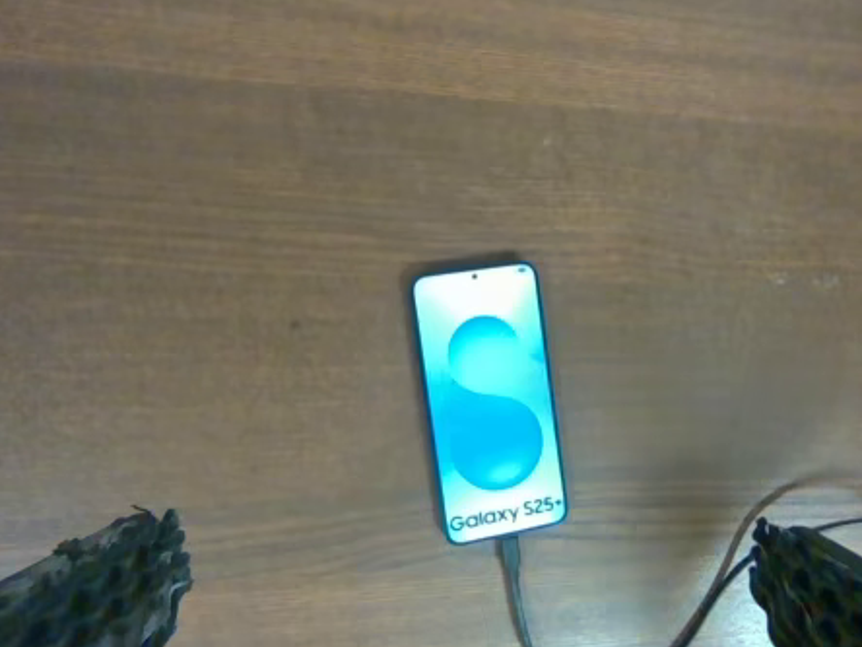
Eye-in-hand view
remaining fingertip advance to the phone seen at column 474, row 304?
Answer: 26.2 cm
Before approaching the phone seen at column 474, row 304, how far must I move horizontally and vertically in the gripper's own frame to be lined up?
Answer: 0.4 cm left, 7.3 cm down
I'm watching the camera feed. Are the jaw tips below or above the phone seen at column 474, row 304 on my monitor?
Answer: below
